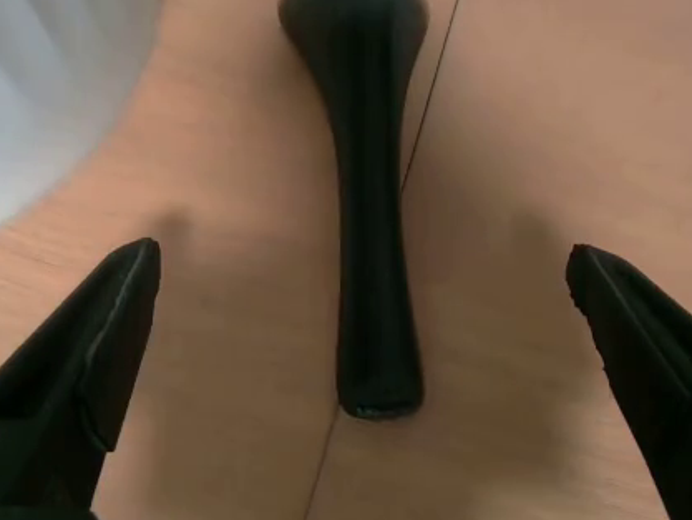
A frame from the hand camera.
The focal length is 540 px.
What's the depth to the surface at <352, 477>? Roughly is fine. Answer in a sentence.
The surface at <352, 477> is at a depth of 13 cm.
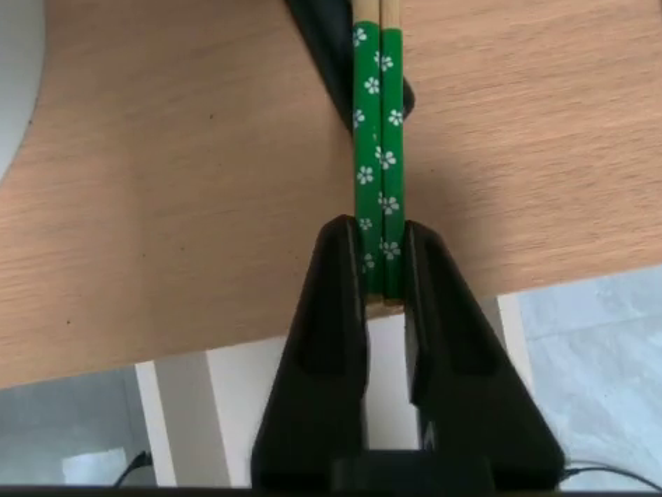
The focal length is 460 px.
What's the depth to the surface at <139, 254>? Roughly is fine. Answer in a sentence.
The surface at <139, 254> is at a depth of 14 cm.
